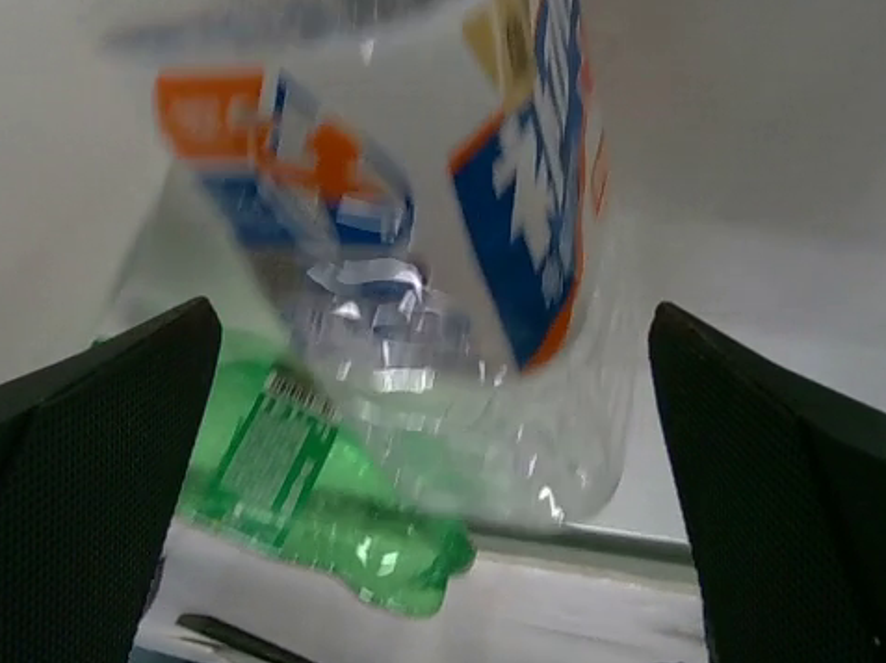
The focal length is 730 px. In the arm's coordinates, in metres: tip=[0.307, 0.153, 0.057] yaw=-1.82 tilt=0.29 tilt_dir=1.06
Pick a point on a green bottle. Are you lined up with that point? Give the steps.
Green bottle: pixel (283, 481)
Going straight down, the gripper lands at: (490, 171)
Gap right in the image ≈ -0.060 m
Gap up in the image ≈ -0.125 m
Image right, in the arm's axes = (cos(yaw), sin(yaw)) = (cos(-1.82), sin(-1.82)) = (-0.247, -0.969)
Image up, in the arm's axes = (-sin(yaw), cos(yaw)) = (0.969, -0.247)
Move = gap right × image right + gap up × image up = -0.060 × (-0.247, -0.969) + (-0.125) × (0.969, -0.247) = (-0.106, 0.089) m
Target = tip + move = (0.307, 0.153) + (-0.106, 0.089) = (0.201, 0.242) m
Distance to move = √((-0.106)² + 0.089²) = 0.138 m
Lined up (within 0.02 m)? 0.138 ≥ 0.02, so no
